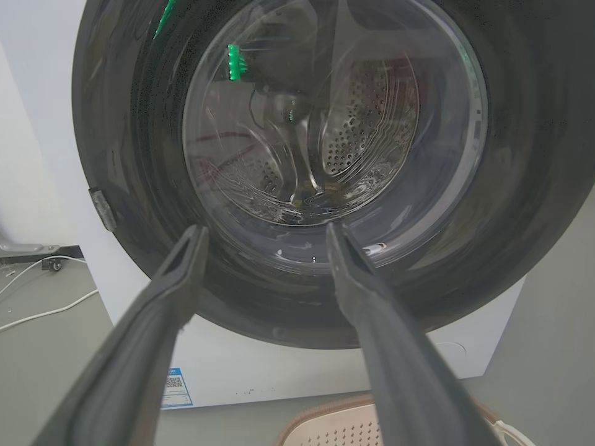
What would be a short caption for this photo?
Gripper facing a front-loading washing machine
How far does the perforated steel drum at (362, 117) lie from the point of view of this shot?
0.378 m
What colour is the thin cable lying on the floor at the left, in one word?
White
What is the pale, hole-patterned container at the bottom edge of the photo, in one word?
Basket
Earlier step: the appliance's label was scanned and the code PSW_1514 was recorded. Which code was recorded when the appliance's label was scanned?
The recorded code was PSW_1514.
